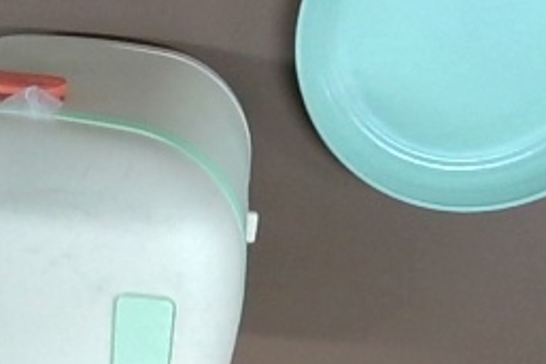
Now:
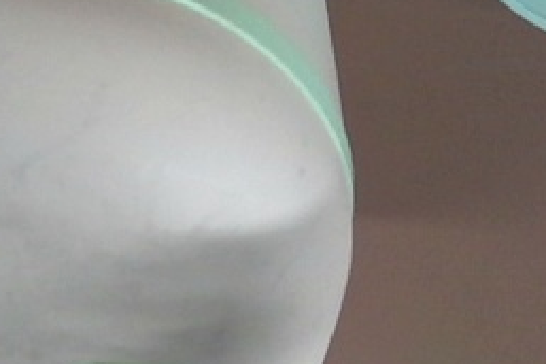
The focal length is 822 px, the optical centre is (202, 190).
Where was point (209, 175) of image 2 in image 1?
[171, 200]
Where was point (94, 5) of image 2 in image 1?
[130, 140]
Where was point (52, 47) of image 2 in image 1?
[113, 153]
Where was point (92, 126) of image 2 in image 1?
[127, 179]
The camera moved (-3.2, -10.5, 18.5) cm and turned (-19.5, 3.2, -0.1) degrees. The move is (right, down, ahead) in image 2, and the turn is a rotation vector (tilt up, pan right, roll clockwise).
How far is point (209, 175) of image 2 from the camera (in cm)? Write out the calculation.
Match in image 1: (171, 200)
Lens distortion: small
Corrected for the turn = (171, 200) rotated by (19.5, -3.2, 0.1) degrees = (122, -91)
Parallax in y = -91 − 175 = -266 px
Pixels from centre = -91 − 190 = -281 px
Depth = (focal length × move down − pixels from centre × move ahead) ÷ parallax = (822 × (-10.5) − (-281) × 18.5) ÷ (-266) = (-8631 − (-5198.5)) ÷ (-266) = -3432.5 ÷ (-266) = 12.9 cm
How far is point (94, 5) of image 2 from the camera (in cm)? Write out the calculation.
Match in image 1: (130, 140)
Lens distortion: small
Corrected for the turn = (130, 140) rotated by (19.5, -3.2, 0.1) degrees = (75, -160)
Parallax in y = -160 − 5 = -165 px
Pixels from centre = -160 − 190 = -350 px
Depth = (focal length × move down − pixels from centre × move ahead) ÷ parallax = (822 × (-10.5) − (-350) × 18.5) ÷ (-165) = (-8631 − (-6475)) ÷ (-165) = -2156 ÷ (-165) = 13.1 cm
